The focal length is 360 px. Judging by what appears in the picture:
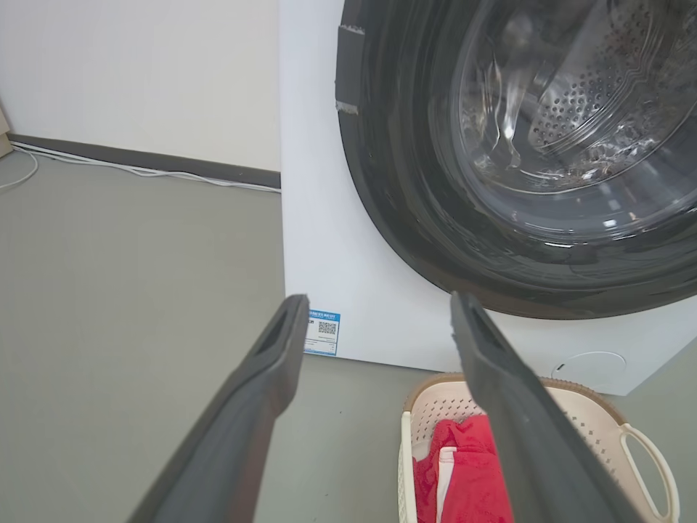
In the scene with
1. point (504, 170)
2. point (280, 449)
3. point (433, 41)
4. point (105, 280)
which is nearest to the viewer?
point (433, 41)

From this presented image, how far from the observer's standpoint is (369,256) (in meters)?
0.453

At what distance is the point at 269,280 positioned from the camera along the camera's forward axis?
0.770m

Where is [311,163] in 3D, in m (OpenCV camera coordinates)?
(-0.039, -0.103, 0.378)

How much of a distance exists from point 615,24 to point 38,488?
822mm

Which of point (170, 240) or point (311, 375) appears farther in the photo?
point (170, 240)

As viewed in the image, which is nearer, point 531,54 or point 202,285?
point 531,54

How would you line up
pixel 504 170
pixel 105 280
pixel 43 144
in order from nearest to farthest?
pixel 504 170
pixel 105 280
pixel 43 144

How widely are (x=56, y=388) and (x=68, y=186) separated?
64.2 cm

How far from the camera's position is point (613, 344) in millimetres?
500

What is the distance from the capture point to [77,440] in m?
0.520

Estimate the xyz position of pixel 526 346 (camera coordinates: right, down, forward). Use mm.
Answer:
(275, 131, 525)

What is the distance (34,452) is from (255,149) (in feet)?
2.661

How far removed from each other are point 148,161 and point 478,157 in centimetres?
106.7

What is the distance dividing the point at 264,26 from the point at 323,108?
0.639m

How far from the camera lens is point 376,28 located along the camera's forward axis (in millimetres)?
268

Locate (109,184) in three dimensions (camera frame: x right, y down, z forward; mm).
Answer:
(-648, -209, 1017)

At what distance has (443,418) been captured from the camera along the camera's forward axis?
0.467 metres

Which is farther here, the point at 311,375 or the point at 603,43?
the point at 311,375

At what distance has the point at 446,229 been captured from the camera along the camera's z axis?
380 mm

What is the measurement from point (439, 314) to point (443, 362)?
0.126 metres

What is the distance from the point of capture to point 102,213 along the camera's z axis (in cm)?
91.5

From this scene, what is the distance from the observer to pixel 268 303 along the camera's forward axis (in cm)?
72.3
